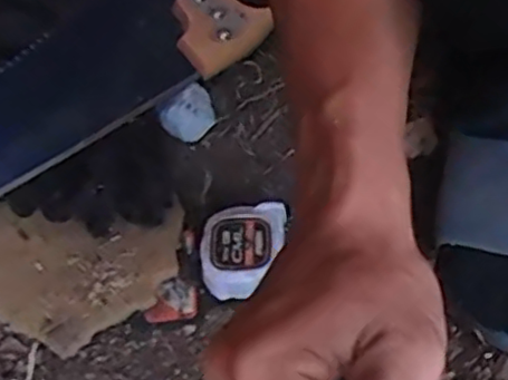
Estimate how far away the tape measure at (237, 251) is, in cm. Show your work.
Edges: (243, 205), (243, 300)
Real size ≈ 6.7 cm
Size in the image = 300 - 205 = 95 px
Focal length ≈ 710 px
Distance = focal length × real size / size in the image = 710 × 6.7 / 95 = 50.1 cm
